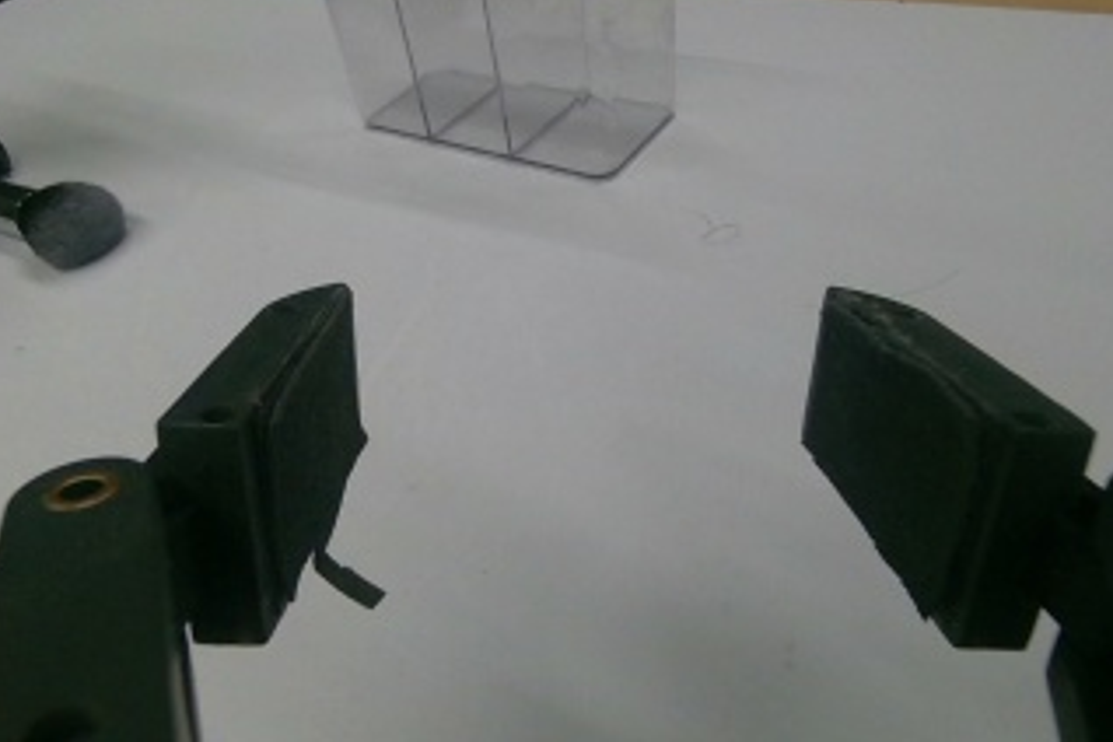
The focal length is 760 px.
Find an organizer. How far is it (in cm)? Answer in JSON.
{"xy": [502, 1], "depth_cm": 24.8}
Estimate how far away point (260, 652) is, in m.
0.163
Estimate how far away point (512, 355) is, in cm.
22.0
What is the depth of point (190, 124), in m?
0.365
